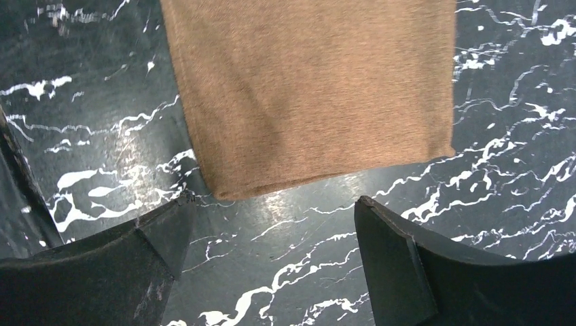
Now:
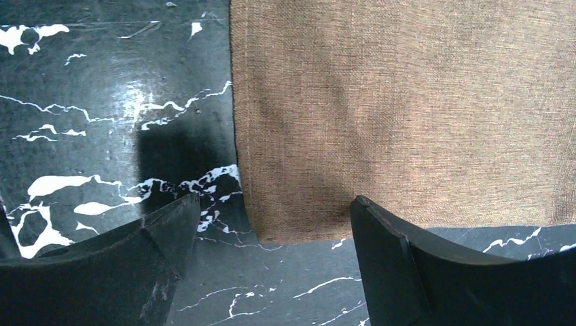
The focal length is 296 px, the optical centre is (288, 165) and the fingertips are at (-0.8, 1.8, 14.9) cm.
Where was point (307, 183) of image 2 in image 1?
[241, 153]
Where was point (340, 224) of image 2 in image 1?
[268, 177]
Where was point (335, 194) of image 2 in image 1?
[260, 158]
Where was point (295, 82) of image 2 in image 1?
[219, 90]
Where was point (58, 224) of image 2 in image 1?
[79, 205]
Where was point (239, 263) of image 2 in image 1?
[206, 218]
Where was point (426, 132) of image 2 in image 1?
[314, 107]
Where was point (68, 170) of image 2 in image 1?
[82, 167]
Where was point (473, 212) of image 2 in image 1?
[361, 157]
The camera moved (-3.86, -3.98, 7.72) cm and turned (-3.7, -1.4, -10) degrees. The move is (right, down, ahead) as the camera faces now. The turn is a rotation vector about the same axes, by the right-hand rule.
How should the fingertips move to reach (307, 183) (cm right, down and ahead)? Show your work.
Match in image 1: (241, 153)
Lens distortion: small
With the camera's turn undone = (241, 153) rotated by (3.7, 1.4, 10) degrees = (253, 127)
Shift in y = 127 - 183 = -56 px
Pixels from centre = 127 - 165 = -38 px
Depth = (focal length * move down - pixels from centre * move ahead) / shift = (296 * (-3.98) - (-38) * 7.72) / (-56) = (-1178.08 - (-293.36)) / (-56) = -884.72 / (-56) = 15.8 cm
Right of the camera = (x - centre x) * depth / focal length = (307 - 288) * 15.8 / 296 = 1.0 cm
Down from the camera = (y - centre y) * depth / focal length = (183 - 165) * 15.8 / 296 = 1.0 cm
From the fingertips = (right, down, depth) - fingertips = (1.0, 1.0, 15.8) - (-0.8, 1.8, 14.9) = (1.8, -0.8, 0.9) cm
Between the fingers? maybe
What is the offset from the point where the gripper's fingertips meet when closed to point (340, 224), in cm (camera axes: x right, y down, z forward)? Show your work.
Match in image 1: (268, 177)
Lens distortion: small
With the camera's turn undone = (268, 177) rotated by (3.7, 1.4, 10) degrees = (275, 155)
Shift in y = 155 - 224 = -69 px
Pixels from centre = 155 - 165 = -10 px
Depth = (focal length * move down - pixels from centre * move ahead) / shift = (296 * (-3.98) - (-10) * 7.72) / (-69) = (-1178.08 - (-77.2)) / (-69) = -1100.88 / (-69) = 16.0 cm
Right of the camera = (x - centre x) * depth / focal length = (340 - 288) * 16.0 / 296 = 2.8 cm
Down from the camera = (y - centre y) * depth / focal length = (224 - 165) * 16.0 / 296 = 3.2 cm
From the fingertips = (right, down, depth) - fingertips = (2.8, 3.2, 16.0) - (-0.8, 1.8, 14.9) = (3.6, 1.4, 1.1) cm
Between the fingers? maybe
